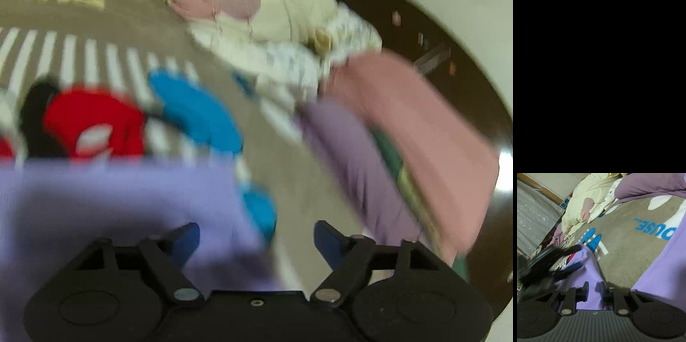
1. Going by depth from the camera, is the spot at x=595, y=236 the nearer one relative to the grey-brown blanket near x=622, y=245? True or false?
False.
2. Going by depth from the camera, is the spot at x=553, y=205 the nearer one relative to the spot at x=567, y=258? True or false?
False.
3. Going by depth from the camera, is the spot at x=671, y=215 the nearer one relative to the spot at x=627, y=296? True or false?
False.
